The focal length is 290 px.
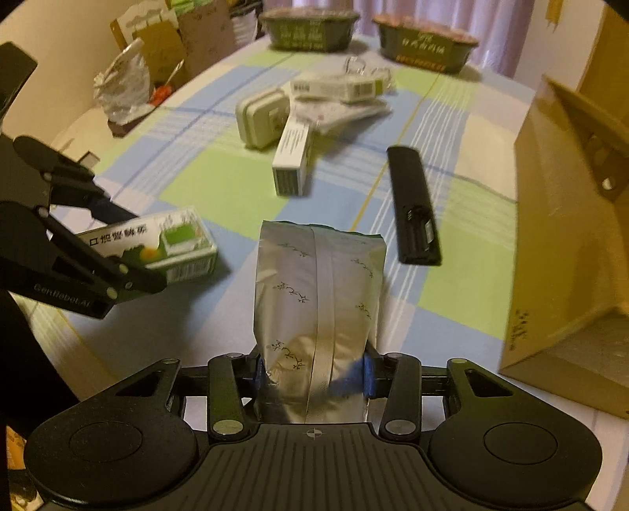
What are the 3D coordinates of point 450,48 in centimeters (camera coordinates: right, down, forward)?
(24.7, -40.2, 36.9)

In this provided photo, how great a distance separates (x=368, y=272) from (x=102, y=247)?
18.6cm

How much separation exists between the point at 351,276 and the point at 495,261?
0.620ft

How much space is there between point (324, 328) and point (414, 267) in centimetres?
15.2

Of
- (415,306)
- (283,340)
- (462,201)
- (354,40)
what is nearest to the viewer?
(283,340)

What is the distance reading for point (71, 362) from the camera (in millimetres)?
205

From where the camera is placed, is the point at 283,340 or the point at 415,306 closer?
the point at 283,340

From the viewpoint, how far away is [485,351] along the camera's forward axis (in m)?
0.200

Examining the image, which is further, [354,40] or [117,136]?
[117,136]

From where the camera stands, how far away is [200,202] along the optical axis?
28.7cm

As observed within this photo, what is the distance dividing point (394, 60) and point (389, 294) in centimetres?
48.9

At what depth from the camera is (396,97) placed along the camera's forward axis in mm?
377

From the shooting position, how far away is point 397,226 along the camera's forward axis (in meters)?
0.254

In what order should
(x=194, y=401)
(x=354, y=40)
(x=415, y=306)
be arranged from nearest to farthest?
(x=194, y=401) → (x=415, y=306) → (x=354, y=40)

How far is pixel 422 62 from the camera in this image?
0.422 m

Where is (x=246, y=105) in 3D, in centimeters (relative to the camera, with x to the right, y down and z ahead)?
(-7.2, -18.1, 27.6)

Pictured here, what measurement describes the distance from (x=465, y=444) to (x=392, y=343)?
16.4 cm

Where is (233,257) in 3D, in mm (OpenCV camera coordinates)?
(-69, -14, 252)

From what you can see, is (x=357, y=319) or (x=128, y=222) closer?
(x=357, y=319)

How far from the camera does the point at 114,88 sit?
30.61 inches

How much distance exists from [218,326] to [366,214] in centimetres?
16.5

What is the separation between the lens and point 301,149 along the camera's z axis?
0.864 ft

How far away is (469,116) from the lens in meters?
0.357
